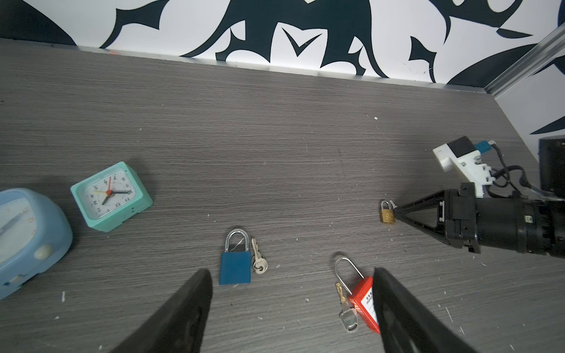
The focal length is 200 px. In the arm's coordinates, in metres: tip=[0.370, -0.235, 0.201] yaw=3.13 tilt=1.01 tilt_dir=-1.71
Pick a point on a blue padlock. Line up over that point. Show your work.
Blue padlock: at (236, 261)
Spot straight below the gripper: (260, 288)
Gap right in the image ≈ -0.032 m
Gap up in the image ≈ 0.028 m
Image right, in the arm's axes = (cos(yaw), sin(yaw)) = (cos(3.13), sin(3.13)) = (-1.000, 0.012)
Image up, in the arm's axes = (-sin(yaw), cos(yaw)) = (-0.012, -1.000)
Move = gap right × image right + gap up × image up = -0.032 × (-1.000, 0.012) + 0.028 × (-0.012, -1.000) = (0.032, -0.028) m
Target = tip + move = (0.370, -0.235) + (0.032, -0.028) = (0.402, -0.263) m
Distance to move = √(0.032² + (-0.028)²) = 0.043 m
Lined up already (within 0.02 m)? 0.043 ≥ 0.02, so no
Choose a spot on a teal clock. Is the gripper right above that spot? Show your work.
Teal clock: at (110, 195)
Spot straight below the gripper: (260, 288)
Gap right in the image ≈ -0.190 m
Gap up in the image ≈ 0.094 m
Image right, in the arm's axes = (cos(yaw), sin(yaw)) = (cos(3.13), sin(3.13)) = (-1.000, 0.012)
Image up, in the arm's axes = (-sin(yaw), cos(yaw)) = (-0.012, -1.000)
Move = gap right × image right + gap up × image up = -0.190 × (-1.000, 0.012) + 0.094 × (-0.012, -1.000) = (0.189, -0.096) m
Target = tip + move = (0.370, -0.235) + (0.189, -0.096) = (0.559, -0.331) m
Distance to move = √(0.189² + (-0.096)²) = 0.212 m
Lined up (within 0.02 m)? 0.212 ≥ 0.02, so no
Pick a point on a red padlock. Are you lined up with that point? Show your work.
Red padlock: at (360, 298)
Spot straight below the gripper: (260, 288)
Gap right in the image ≈ 0.125 m
Gap up in the image ≈ -0.012 m
Image right, in the arm's axes = (cos(yaw), sin(yaw)) = (cos(3.13), sin(3.13)) = (-1.000, 0.012)
Image up, in the arm's axes = (-sin(yaw), cos(yaw)) = (-0.012, -1.000)
Move = gap right × image right + gap up × image up = 0.125 × (-1.000, 0.012) + (-0.012) × (-0.012, -1.000) = (-0.125, 0.013) m
Target = tip + move = (0.370, -0.235) + (-0.125, 0.013) = (0.245, -0.222) m
Distance to move = √((-0.125)² + 0.013²) = 0.126 m
Lined up (within 0.02 m)? 0.126 ≥ 0.02, so no
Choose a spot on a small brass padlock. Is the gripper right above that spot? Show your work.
Small brass padlock: at (387, 214)
Spot straight below the gripper: (260, 288)
Gap right in the image ≈ 0.200 m
Gap up in the image ≈ 0.098 m
Image right, in the arm's axes = (cos(yaw), sin(yaw)) = (cos(3.13), sin(3.13)) = (-1.000, 0.012)
Image up, in the arm's axes = (-sin(yaw), cos(yaw)) = (-0.012, -1.000)
Move = gap right × image right + gap up × image up = 0.200 × (-1.000, 0.012) + 0.098 × (-0.012, -1.000) = (-0.201, -0.096) m
Target = tip + move = (0.370, -0.235) + (-0.201, -0.096) = (0.169, -0.331) m
Distance to move = √((-0.201)² + (-0.096)²) = 0.223 m
Lined up (within 0.02 m)? 0.223 ≥ 0.02, so no
